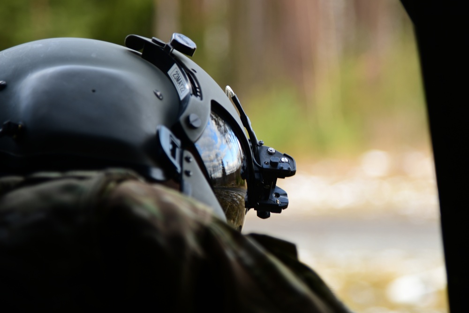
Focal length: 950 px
The white label on helmet near (178, 81) closer than 50 cm to the lens? (Y/N)
N
How far from the white label on helmet near (178, 81) is the black plastic clip near (170, 151)? Roughly is fine.
About 11 cm.
How far does the camera sit from the black plastic clip near (170, 151)? Roughly is fine.
Looks like 90 cm.
